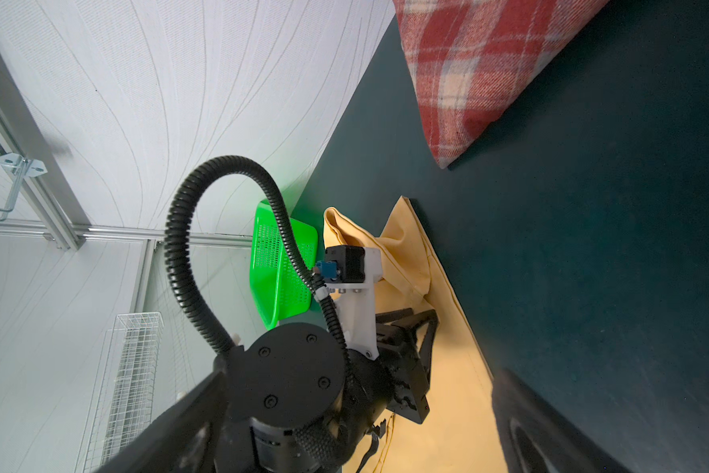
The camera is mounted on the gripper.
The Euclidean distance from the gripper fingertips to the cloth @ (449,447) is twenty-six centimetres.
